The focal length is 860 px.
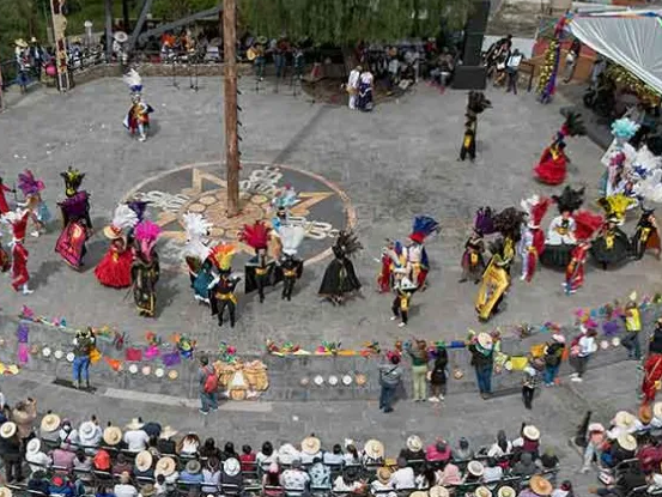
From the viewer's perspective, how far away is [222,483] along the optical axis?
14.5m

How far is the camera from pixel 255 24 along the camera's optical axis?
99.4 ft

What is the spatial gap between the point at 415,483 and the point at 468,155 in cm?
1447

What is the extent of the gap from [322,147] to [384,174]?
8.67 ft

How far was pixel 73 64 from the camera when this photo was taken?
109 ft

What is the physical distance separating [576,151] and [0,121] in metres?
19.3

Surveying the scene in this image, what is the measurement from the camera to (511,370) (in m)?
18.7

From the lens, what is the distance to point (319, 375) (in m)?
18.2

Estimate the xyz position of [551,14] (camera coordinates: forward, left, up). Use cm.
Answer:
(4232, -1008, 1084)

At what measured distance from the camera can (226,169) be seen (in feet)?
77.3

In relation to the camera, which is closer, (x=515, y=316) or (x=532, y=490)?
(x=532, y=490)

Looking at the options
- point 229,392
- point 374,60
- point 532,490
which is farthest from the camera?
point 374,60

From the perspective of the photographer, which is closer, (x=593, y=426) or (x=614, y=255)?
(x=593, y=426)

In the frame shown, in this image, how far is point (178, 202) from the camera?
24.5 meters

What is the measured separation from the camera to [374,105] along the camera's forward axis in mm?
31260

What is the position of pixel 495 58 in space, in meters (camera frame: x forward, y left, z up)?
(33.32, -5.96, 7.03)

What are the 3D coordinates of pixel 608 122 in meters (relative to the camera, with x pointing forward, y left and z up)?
(30.27, -9.08, 4.14)

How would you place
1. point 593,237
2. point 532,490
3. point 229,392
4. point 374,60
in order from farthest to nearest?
point 374,60 → point 593,237 → point 229,392 → point 532,490

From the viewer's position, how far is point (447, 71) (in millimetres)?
32699

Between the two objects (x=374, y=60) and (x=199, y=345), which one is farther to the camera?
(x=374, y=60)

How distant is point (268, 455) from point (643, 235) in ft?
40.9

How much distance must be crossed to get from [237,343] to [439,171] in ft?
34.1

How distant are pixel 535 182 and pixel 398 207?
4.43 metres
